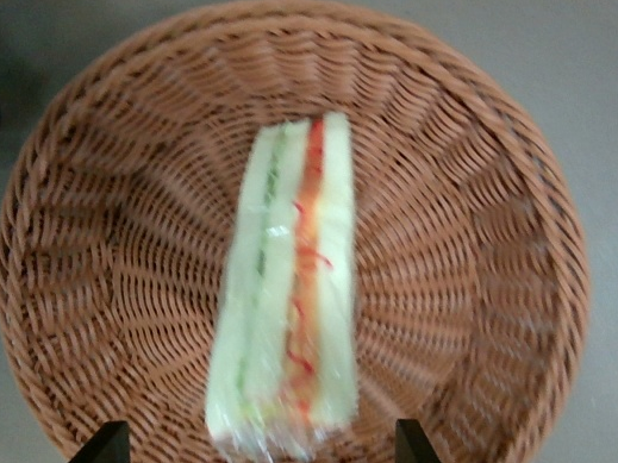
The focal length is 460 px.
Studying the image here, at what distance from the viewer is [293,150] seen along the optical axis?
22.0 centimetres

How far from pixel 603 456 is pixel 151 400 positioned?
276 mm

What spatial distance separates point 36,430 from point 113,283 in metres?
0.127

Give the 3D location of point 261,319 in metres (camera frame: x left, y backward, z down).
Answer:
(0.018, -0.178, 0.034)

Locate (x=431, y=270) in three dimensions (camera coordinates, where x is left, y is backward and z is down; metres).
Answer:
(-0.068, -0.253, 0.022)

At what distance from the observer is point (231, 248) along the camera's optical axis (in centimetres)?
20.4

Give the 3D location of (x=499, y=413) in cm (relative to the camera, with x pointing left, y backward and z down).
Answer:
(-10.1, -23.7, 9.6)

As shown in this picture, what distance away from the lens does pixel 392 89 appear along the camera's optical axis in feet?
0.736

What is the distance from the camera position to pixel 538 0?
0.783ft

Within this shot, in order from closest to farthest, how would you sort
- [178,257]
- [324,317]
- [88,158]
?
1. [324,317]
2. [88,158]
3. [178,257]

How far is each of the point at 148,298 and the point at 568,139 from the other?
0.249 m

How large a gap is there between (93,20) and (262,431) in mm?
230

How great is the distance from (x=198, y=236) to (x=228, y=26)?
0.109m

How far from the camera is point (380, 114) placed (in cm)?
23.8

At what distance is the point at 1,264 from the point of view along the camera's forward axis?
0.224 meters

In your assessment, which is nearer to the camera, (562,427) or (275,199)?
(275,199)

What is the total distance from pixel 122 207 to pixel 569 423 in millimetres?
293

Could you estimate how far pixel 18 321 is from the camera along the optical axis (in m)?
0.223

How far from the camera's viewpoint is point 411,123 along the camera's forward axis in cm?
23.4

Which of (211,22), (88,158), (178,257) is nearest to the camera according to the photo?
(211,22)

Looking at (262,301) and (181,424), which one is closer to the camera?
(262,301)

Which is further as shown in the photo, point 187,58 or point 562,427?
point 562,427

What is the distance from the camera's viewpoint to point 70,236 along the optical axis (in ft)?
0.791
